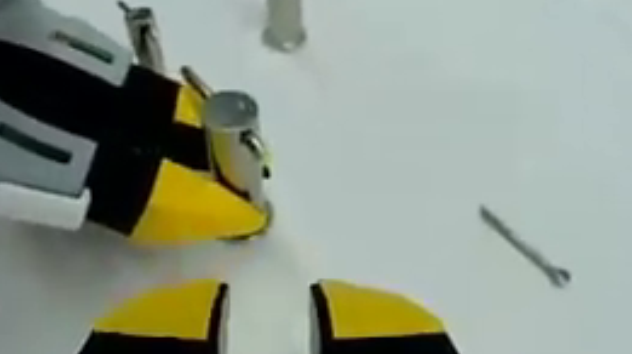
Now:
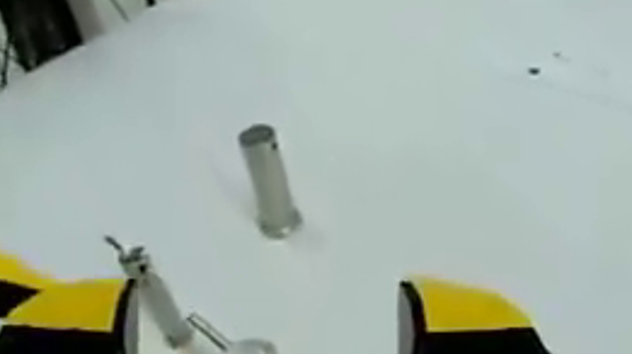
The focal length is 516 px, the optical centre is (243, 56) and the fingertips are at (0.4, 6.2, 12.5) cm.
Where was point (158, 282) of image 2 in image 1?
[156, 45]
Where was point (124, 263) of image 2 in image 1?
[129, 21]
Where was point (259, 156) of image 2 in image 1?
out of view
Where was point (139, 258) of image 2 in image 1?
[142, 17]
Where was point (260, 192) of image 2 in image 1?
[272, 2]
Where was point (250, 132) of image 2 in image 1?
out of view
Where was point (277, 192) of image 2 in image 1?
[288, 7]
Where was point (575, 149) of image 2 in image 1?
[581, 59]
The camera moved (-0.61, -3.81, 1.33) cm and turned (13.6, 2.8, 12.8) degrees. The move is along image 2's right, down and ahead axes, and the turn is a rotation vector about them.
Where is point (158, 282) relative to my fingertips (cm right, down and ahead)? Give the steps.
Same point in image 1: (156, 45)
Lens distortion: too large to triangulate
Depth ≈ 20.5 cm
Right of the camera ≈ -3.7 cm
Down from the camera ≈ 9.7 cm
From the fingertips = (right, down, depth) − fingertips = (-3.7, 9.7, 20.5) − (0.4, 6.2, 12.5) = (-4.1, 3.5, 8.0) cm
If I closed now, would that point be between the fingertips? no
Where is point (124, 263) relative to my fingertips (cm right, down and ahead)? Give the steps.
Same point in image 1: (129, 21)
Lens distortion: too large to triangulate
Depth ≈ 19.8 cm
Right of the camera ≈ -5.0 cm
Down from the camera ≈ 8.6 cm
From the fingertips = (right, down, depth) − fingertips = (-5.0, 8.6, 19.8) − (0.4, 6.2, 12.5) = (-5.4, 2.4, 7.3) cm
If I closed now, would that point be between the fingertips? no
